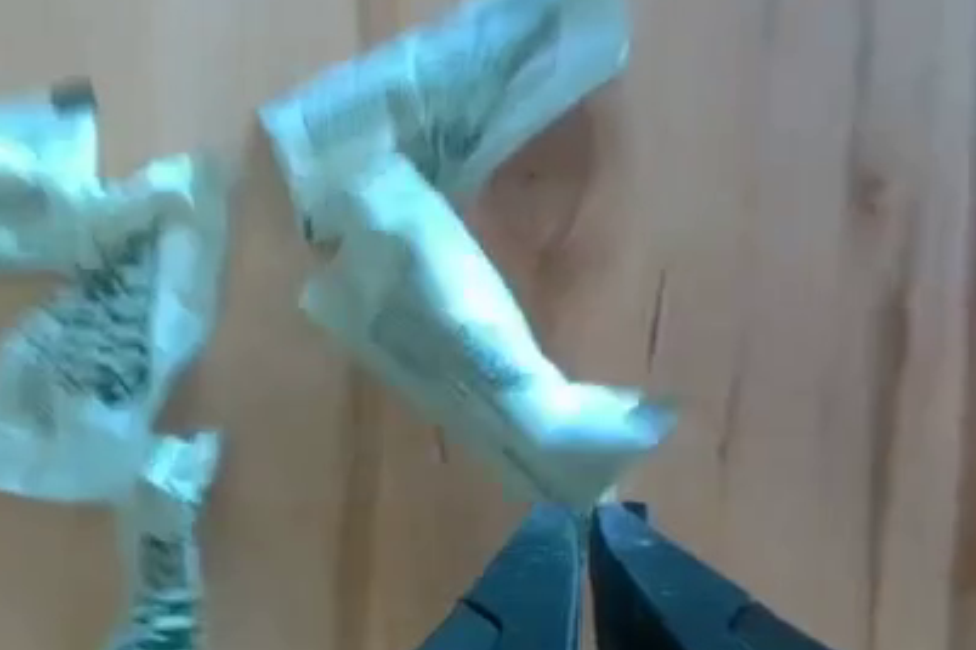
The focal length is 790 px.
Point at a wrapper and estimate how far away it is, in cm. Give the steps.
Position in the image: (69, 391)
Endpoints: (18, 493), (194, 155)
Span in pixels = sqrt((194 - 18)**2 + (493 - 155)**2) = 381 px
Actual span ~ 6.2 cm
Distance from the camera = focal length * actual span / span in pixels = 790 * 6.2 / 381 = 12.9 cm
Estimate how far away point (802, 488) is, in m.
0.118
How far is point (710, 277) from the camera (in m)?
0.120
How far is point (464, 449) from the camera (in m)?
0.123
